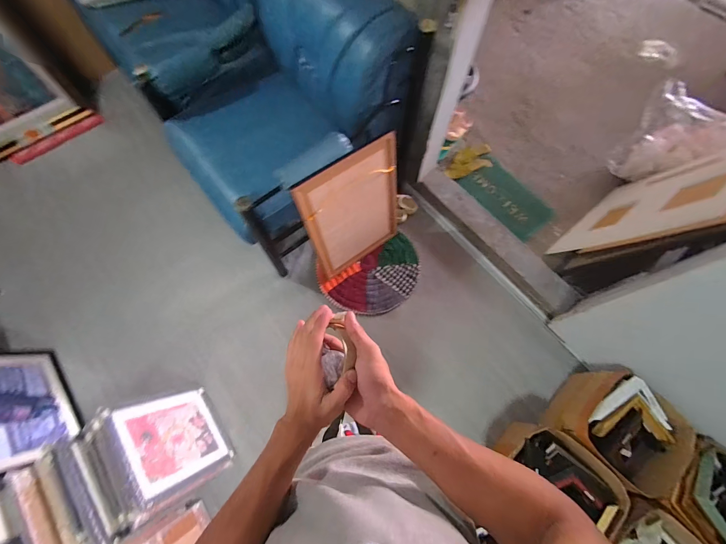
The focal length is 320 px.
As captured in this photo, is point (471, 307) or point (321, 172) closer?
point (321, 172)

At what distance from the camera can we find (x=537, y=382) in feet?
4.466

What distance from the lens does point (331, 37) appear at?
100.4 cm

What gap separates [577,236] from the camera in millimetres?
1524

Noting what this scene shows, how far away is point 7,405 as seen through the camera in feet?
3.569

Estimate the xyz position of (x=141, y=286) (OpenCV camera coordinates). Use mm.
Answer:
(-1057, 68, 1515)

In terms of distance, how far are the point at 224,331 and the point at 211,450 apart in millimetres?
472

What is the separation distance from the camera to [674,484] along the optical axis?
39.28 inches

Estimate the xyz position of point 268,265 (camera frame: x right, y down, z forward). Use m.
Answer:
(-0.432, -0.028, 1.456)

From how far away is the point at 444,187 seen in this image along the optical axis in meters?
1.609

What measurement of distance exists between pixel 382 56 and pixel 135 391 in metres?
1.529

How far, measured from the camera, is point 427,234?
1580mm

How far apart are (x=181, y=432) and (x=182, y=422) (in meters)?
0.037

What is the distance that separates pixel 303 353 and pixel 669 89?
222.2 cm

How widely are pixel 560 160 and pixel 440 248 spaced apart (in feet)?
3.188

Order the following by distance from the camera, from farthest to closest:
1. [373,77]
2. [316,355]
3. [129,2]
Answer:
1. [129,2]
2. [373,77]
3. [316,355]

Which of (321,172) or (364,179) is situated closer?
(321,172)

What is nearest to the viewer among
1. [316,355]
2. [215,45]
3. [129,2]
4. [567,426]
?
[316,355]

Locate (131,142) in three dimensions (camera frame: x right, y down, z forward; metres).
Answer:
(-1.318, -0.738, 1.804)

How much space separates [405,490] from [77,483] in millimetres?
1011

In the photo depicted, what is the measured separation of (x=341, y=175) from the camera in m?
1.114

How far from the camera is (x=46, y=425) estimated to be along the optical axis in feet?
3.784
